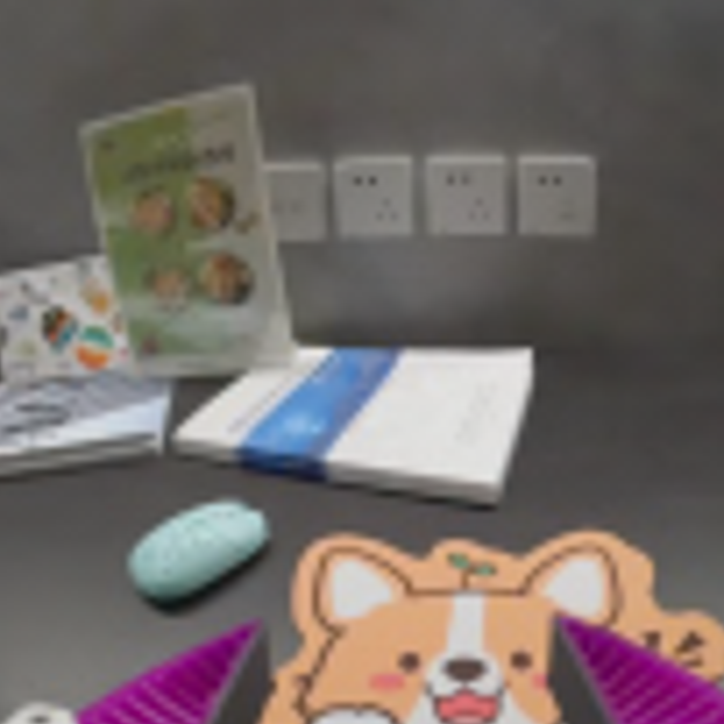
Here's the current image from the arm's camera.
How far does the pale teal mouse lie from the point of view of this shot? 39.3 cm
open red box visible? No
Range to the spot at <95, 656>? 33.4 cm
